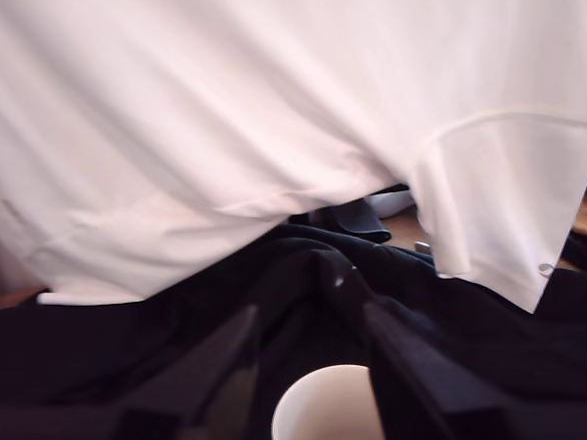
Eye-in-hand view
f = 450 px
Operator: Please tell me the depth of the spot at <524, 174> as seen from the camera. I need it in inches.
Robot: About 15.0 inches.
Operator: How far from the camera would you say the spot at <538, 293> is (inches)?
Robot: About 16.2 inches.
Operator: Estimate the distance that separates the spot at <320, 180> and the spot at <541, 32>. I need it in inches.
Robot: About 7.5 inches.
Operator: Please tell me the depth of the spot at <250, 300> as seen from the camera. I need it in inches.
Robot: About 15.7 inches.
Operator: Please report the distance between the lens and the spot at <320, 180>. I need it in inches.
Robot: About 13.5 inches.
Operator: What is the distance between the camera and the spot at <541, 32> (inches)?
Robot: About 12.8 inches.
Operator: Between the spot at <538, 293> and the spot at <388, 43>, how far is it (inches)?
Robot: About 10.3 inches.
